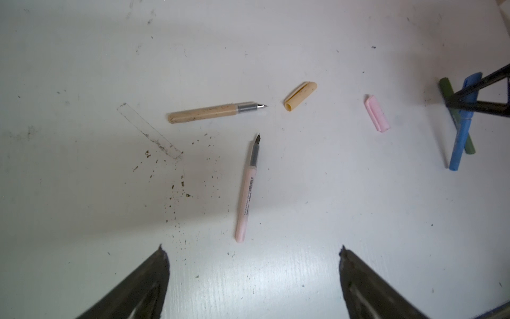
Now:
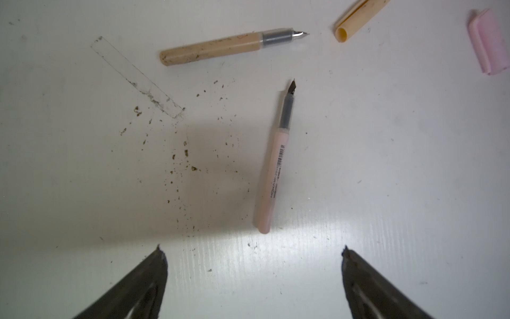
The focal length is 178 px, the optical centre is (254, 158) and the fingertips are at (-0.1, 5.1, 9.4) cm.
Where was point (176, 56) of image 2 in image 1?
[179, 118]
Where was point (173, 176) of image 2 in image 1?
[172, 201]
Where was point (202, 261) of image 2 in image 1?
[191, 269]
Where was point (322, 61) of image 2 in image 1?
[277, 122]
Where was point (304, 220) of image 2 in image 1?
[269, 232]
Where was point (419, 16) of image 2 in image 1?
[335, 97]
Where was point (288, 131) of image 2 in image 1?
[256, 168]
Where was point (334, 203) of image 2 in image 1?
[290, 219]
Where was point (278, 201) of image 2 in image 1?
[249, 218]
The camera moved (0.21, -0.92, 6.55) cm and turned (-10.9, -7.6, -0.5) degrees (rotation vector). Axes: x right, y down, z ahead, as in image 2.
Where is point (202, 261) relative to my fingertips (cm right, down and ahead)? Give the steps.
Match in image 1: (191, 269)
Lens distortion: small
Corrected for the turn = (191, 269) rotated by (10.9, 7.6, 0.5) degrees = (220, 223)
Disparity in y = 223 - 261 = -38 px
Pixels from centre = 223 - 158 = 65 px
Depth = (focal length × move down - pixels from centre × move ahead) / disparity = (178 × (-0.92) - 65 × 6.55) / (-38) = (-163.76 - 425.75) / (-38) = -589.51 / (-38) = 15.5 cm
Right of the camera ≈ -4.6 cm
Down from the camera ≈ 8.4 cm
From the fingertips = (right, down, depth) - fingertips = (-4.6, 8.4, 15.5) - (-0.1, 5.1, 9.4) = (-4.5, 3.3, 6.1) cm
Is that point where the fingertips would close? no
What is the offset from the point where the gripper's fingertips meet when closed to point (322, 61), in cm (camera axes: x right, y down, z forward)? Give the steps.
Match in image 1: (277, 122)
Lens distortion: small, but non-square pixels can throw off triangulation
Depth by eye ≈ 16.0 cm
Right of the camera ≈ 6.0 cm
Down from the camera ≈ -8.2 cm
From the fingertips = (right, down, depth) - fingertips = (6.0, -8.2, 16.0) - (-0.1, 5.1, 9.4) = (6.1, -13.3, 6.6) cm
Is that point where the fingertips would close? no
